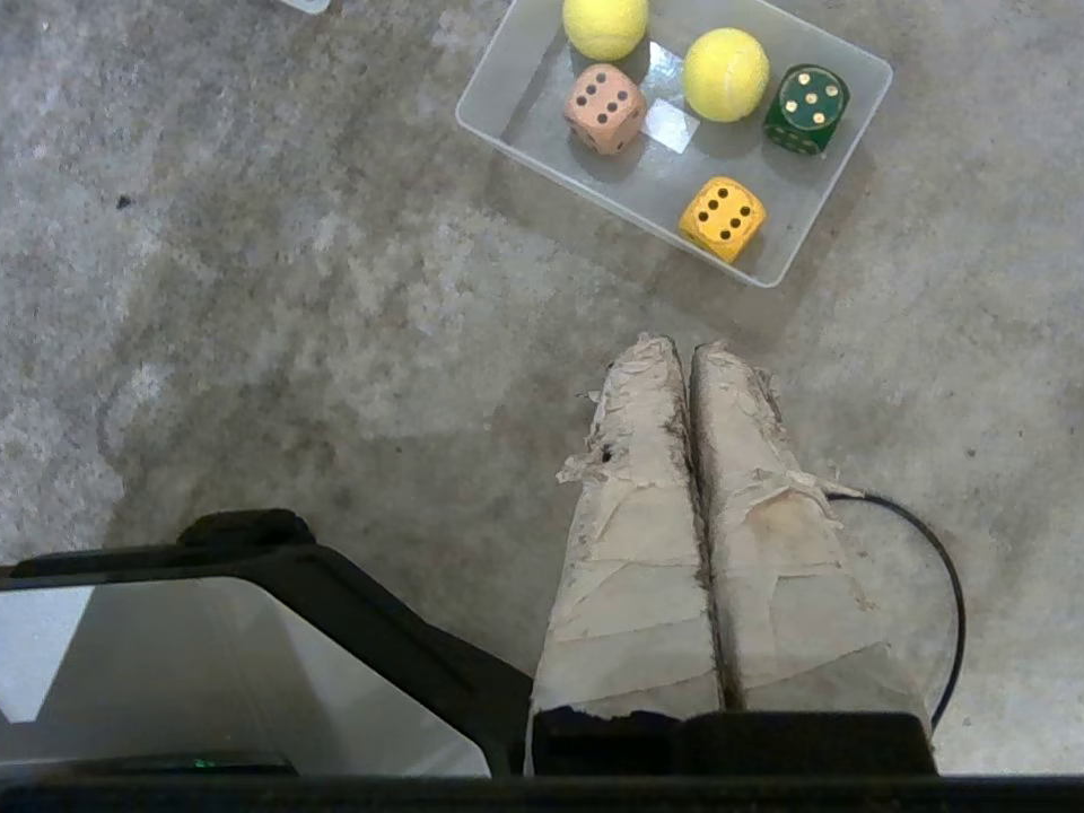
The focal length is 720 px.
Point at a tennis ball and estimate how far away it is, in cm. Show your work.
Position in the image: (726, 63)
Edge pixels: (683, 75), (768, 75)
Apparent span = 768 - 683 = 85 px
True span ≈ 6.3 cm
Distance from the camera = focal length * true span / apparent span = 720 * 6.3 / 85 = 53.4 cm
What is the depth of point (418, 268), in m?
0.609
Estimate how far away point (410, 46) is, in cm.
60.5
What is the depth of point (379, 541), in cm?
61.8
